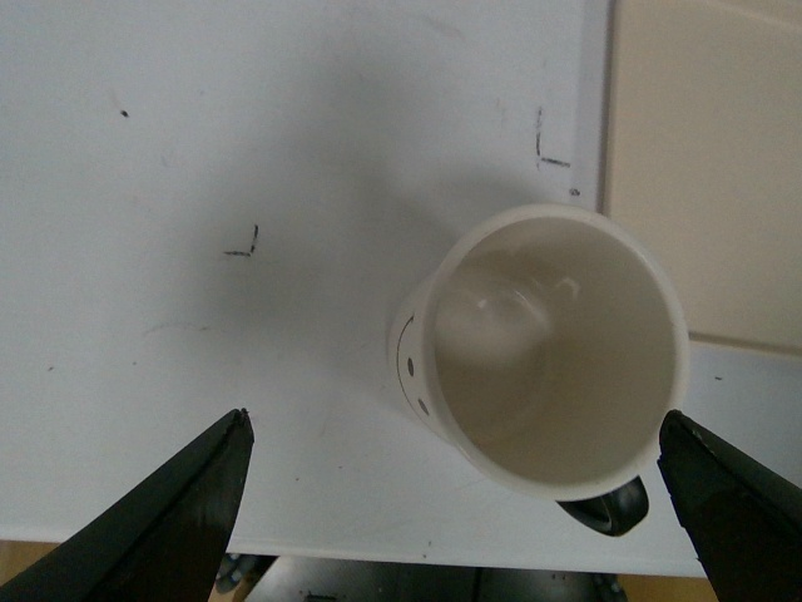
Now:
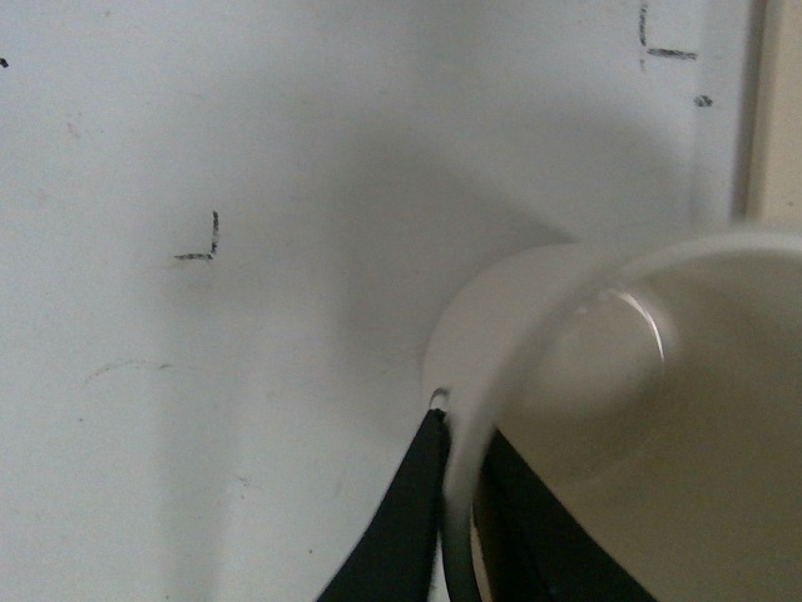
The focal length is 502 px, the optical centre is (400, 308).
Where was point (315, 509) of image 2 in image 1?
[305, 444]
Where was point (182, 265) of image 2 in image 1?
[228, 258]
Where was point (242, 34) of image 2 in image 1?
[287, 117]
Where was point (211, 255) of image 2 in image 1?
[249, 253]
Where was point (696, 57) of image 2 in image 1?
[569, 166]
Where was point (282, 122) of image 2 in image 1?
[308, 174]
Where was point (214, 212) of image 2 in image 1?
[256, 225]
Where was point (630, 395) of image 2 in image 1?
[531, 375]
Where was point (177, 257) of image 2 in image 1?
[225, 253]
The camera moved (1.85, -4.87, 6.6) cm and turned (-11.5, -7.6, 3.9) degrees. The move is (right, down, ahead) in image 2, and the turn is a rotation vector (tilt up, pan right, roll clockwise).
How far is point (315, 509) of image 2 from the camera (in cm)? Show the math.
Match in image 1: (305, 444)
Lens distortion: small
Corrected for the turn = (305, 444) rotated by (11.5, 7.6, -3.9) degrees = (380, 342)
Parallax in y = 342 - 509 = -167 px
Pixels from centre = 342 - 308 = 34 px
Depth = (focal length · move down - pixels from centre · move ahead) / parallax = (502 · (-4.87) - 34 · 6.6) / (-167) = (-2444.74 - 224.4) / (-167) = -2669.14 / (-167) = 16.0 cm
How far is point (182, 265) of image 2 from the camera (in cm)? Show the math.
Match in image 1: (228, 258)
Lens distortion: small
Corrected for the turn = (228, 258) rotated by (11.5, 7.6, -3.9) degrees = (288, 166)
Parallax in x = 288 - 182 = 106 px
Pixels from centre = 288 - 400 = -112 px
Depth = (focal length · move right - pixels from centre · move ahead) / parallax = (502 · 1.85 - (-112) · 6.6) / 106 = (928.7 - (-739.2)) / 106 = 1667.9 / 106 = 15.7 cm
